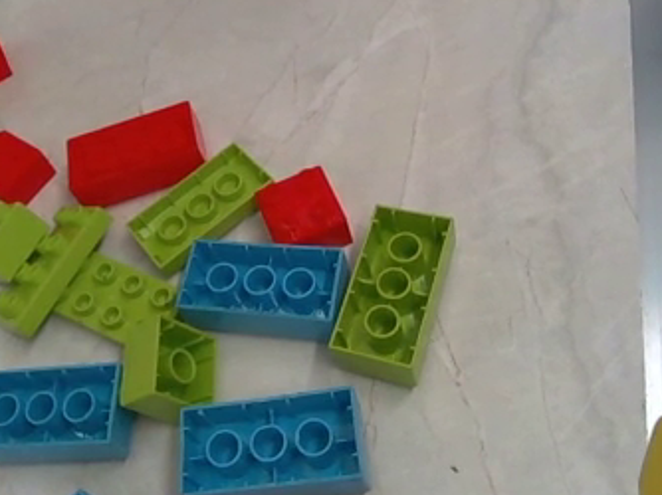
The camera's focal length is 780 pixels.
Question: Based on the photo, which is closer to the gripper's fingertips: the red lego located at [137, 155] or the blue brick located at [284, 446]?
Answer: The blue brick.

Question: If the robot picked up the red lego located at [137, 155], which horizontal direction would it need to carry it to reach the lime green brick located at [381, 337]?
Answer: Right.

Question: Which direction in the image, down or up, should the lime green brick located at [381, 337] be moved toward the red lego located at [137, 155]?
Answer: Up.

